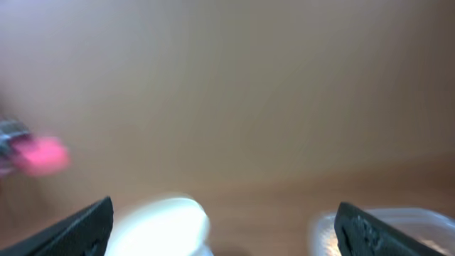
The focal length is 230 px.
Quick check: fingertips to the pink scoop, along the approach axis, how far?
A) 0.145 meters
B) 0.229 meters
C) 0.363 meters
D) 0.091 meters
B
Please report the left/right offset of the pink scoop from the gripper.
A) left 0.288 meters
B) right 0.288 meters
A
